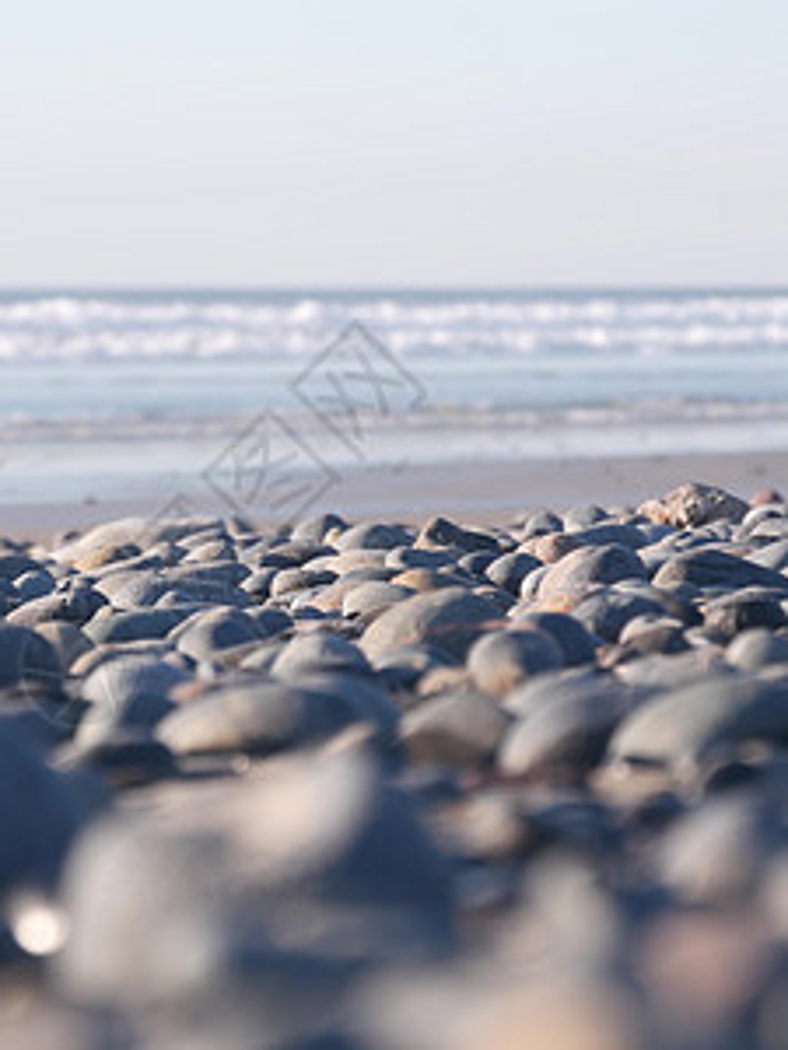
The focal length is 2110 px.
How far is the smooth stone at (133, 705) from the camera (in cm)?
389.6
